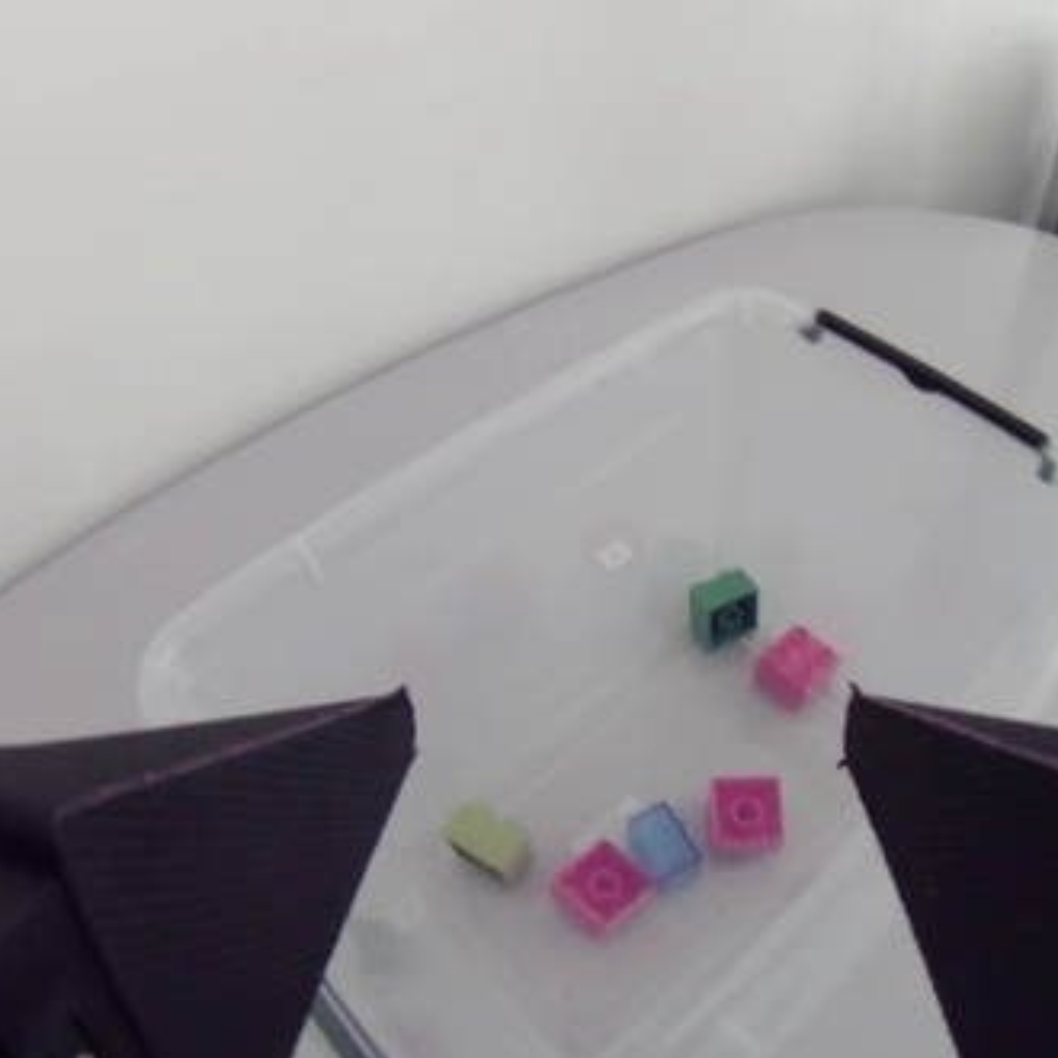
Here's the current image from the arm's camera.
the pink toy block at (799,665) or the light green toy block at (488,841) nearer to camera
Of the pink toy block at (799,665) and the light green toy block at (488,841), nearest the camera position is the light green toy block.
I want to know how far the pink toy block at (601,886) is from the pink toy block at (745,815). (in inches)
The direct distance between the pink toy block at (601,886) and the pink toy block at (745,815) works out to 3in.
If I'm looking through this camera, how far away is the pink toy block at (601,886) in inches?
The pink toy block at (601,886) has a depth from the camera of 11in.
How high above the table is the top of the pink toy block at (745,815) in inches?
The top of the pink toy block at (745,815) is 1in above the table.
